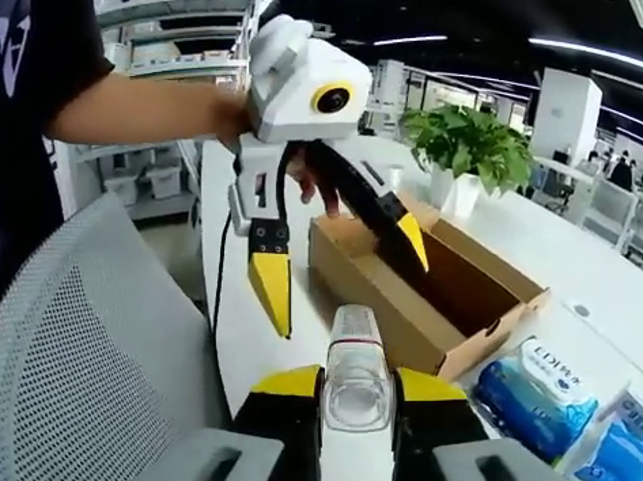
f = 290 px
[request] the camera and the open cardboard shoe box located at (x=437, y=279) more than 0.7 meters apart? True or false?
[reply] False.
[request] the camera and the bottle located at (x=358, y=362) more than 0.05 meters apart? True or false?
[reply] True.
[request] the camera and the potted plant located at (x=468, y=151) more than 0.89 meters apart? True or false?
[reply] False.
[request] the camera and point (x=544, y=347) more than 0.6 meters apart? True or false?
[reply] False.
[request] the camera and point (x=385, y=69) more than 3 meters apart? True or false?
[reply] True.
[request] the camera and point (x=522, y=253) more than 0.8 meters apart? True or false?
[reply] False.
[request] Is point (x=491, y=314) at a shallower depth than point (x=564, y=171)? True or false?
[reply] True.
[request] Need depth of point (x=435, y=347) from the camera. Report lengths in metres.
[reply] 0.229 meters from the camera.
